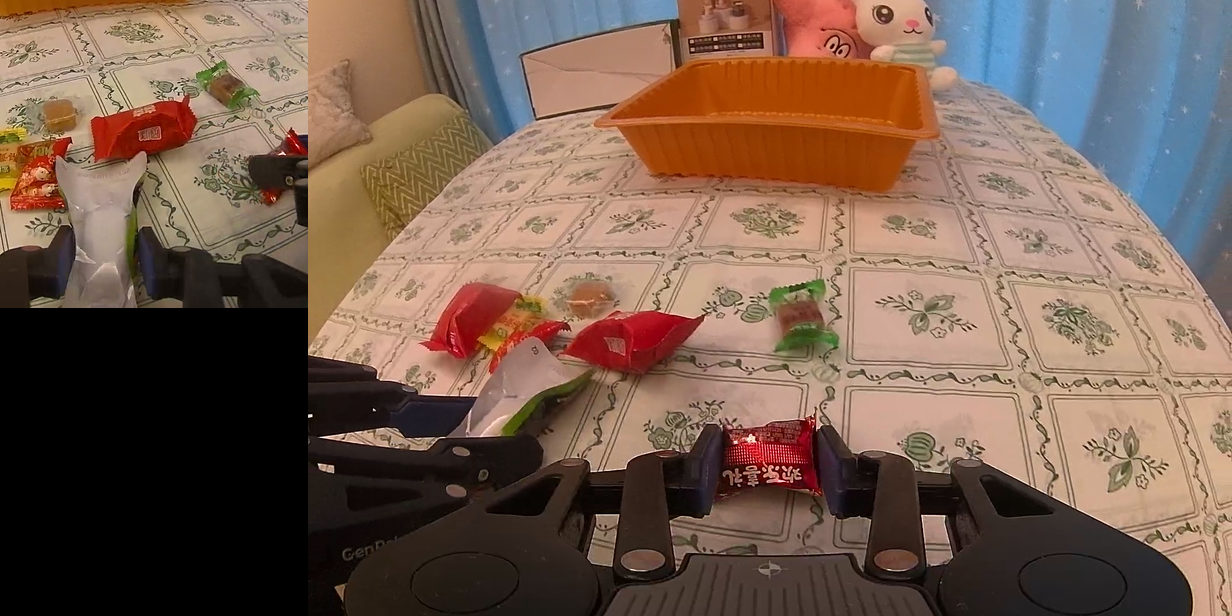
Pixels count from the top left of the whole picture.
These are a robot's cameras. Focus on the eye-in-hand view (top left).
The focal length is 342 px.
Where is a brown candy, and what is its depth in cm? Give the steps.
Position in the image: (59, 112)
Opposite edges: (43, 117), (77, 115)
Size in the image = sqrt((77 - 43)^2 + (117 - 115)^2) = 34 px
Physical size ≈ 2.3 cm
Distance from the camera = focal length * physical size / size in the image = 342 * 2.3 / 34 = 23.1 cm
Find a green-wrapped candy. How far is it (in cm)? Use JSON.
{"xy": [226, 87], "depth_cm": 24.0}
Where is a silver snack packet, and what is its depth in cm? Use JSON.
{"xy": [100, 222], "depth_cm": 15.4}
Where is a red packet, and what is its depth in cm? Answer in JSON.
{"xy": [143, 132], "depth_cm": 20.0}
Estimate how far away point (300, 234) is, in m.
0.177
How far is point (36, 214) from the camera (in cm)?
18.9
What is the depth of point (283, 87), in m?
0.263
